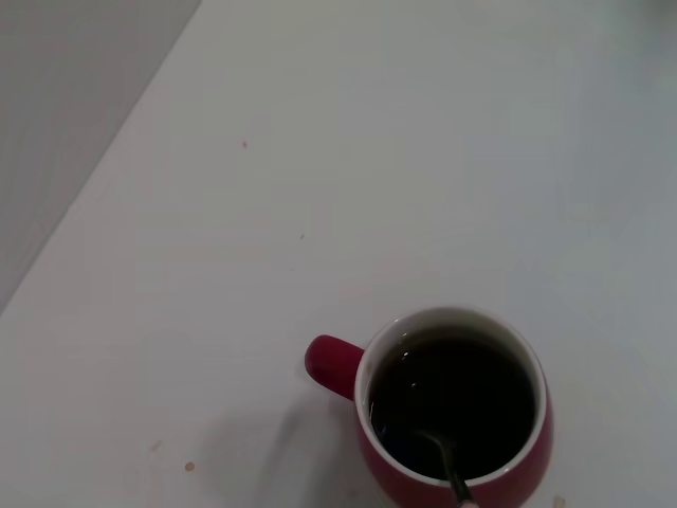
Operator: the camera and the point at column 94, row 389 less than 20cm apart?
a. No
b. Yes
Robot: a
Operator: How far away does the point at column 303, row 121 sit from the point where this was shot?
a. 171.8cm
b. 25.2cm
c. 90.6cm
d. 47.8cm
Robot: d
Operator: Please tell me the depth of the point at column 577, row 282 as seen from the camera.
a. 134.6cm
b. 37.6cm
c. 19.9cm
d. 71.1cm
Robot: b
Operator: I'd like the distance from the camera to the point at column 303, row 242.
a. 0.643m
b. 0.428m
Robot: b
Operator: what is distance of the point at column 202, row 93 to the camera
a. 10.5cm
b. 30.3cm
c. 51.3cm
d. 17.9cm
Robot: c
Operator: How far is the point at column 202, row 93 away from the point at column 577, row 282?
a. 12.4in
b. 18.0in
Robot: a
